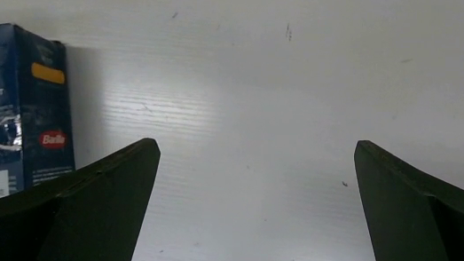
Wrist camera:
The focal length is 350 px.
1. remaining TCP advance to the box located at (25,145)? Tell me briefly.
Around 6.8 centimeters forward.
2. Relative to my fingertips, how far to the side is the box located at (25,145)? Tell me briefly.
Close to 18.9 centimeters to the left.
